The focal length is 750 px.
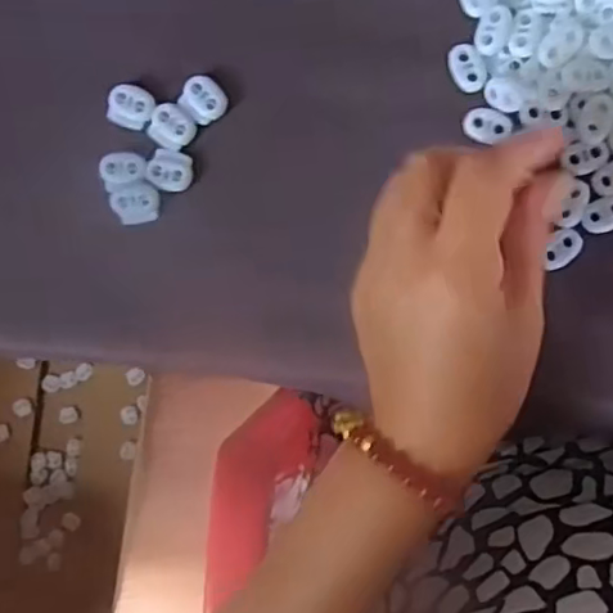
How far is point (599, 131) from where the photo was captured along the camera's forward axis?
336mm

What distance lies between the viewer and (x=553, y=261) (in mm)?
342

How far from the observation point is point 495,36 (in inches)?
13.43

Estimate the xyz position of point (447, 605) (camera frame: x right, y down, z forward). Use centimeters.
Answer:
(6.9, 14.4, 35.2)

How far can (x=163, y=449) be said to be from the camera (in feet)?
2.085

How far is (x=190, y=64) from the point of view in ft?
1.245

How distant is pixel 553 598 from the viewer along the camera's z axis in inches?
12.97

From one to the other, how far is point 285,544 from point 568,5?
0.272 m

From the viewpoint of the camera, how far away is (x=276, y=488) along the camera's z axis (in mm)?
419

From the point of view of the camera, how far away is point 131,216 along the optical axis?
37.5 centimetres

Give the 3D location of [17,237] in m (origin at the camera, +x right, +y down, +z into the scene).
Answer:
(-0.148, -0.035, 0.410)

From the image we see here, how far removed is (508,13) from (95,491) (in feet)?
2.593

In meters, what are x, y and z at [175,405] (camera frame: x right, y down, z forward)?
(-0.105, 0.083, 0.636)

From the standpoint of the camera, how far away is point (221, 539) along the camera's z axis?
406mm
